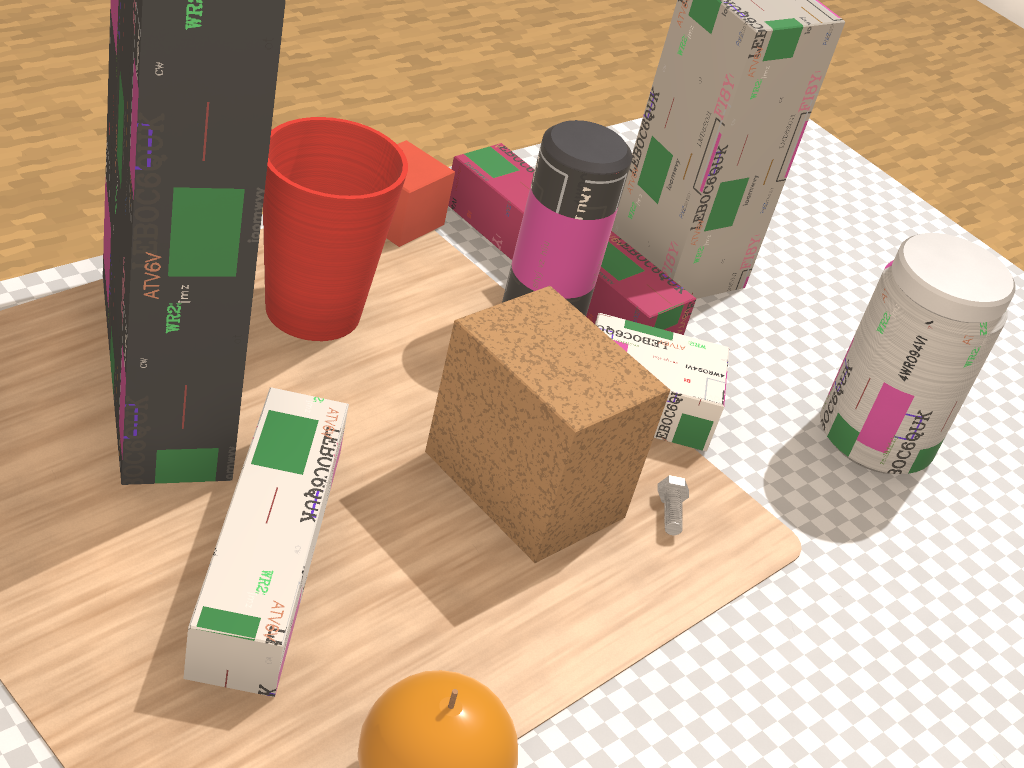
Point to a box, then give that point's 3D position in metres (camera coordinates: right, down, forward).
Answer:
(722, 135), at (0.127, -0.150, 0.896)

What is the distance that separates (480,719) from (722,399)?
300 mm

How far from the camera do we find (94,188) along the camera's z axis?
234.3 cm

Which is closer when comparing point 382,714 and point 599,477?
point 382,714

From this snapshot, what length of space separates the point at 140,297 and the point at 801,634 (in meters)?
0.378

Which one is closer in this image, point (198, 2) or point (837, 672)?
point (198, 2)

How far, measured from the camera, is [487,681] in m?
0.715

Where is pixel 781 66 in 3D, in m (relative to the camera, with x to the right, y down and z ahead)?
(0.160, -0.188, 0.883)

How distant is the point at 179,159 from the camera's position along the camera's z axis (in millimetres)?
642

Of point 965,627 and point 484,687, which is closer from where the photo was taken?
point 484,687

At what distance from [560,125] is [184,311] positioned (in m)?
0.269

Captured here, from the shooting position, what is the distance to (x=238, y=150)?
0.646m

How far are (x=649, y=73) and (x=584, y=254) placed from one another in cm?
221.9

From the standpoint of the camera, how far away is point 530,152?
1093 mm

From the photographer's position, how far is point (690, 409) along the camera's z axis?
2.811ft

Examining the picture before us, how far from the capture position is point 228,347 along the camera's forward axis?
71.9 cm

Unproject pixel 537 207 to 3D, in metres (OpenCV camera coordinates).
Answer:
(0.015, -0.103, 0.864)

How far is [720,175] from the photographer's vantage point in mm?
920
